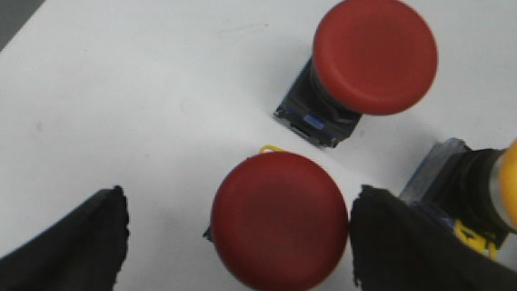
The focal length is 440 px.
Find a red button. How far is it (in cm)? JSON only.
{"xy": [373, 48], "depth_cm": 13.5}
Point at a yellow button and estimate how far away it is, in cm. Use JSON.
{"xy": [515, 171], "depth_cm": 13.2}
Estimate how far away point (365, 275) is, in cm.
11.4
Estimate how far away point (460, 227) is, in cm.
16.7
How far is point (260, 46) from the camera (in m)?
0.211
